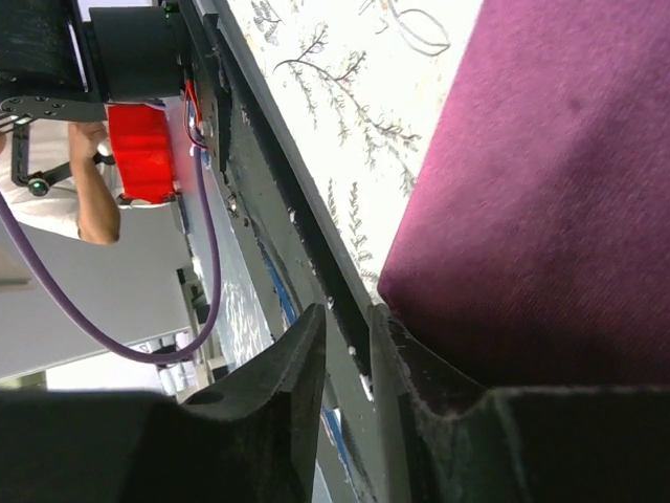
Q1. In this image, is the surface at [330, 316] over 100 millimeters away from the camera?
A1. Yes

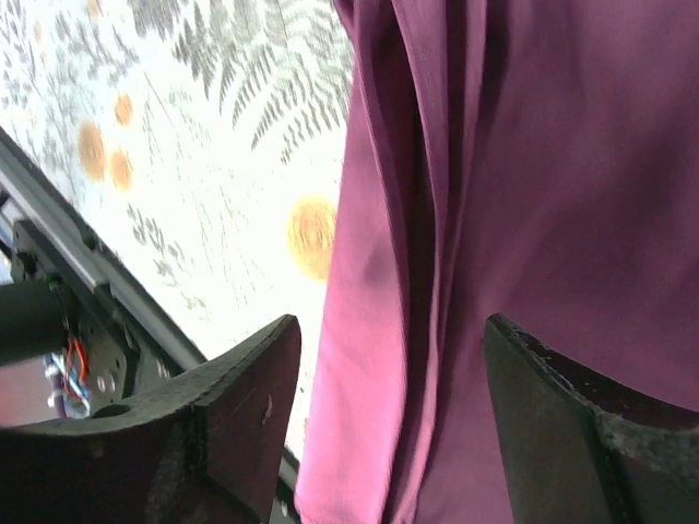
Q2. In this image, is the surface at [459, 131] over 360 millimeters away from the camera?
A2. No

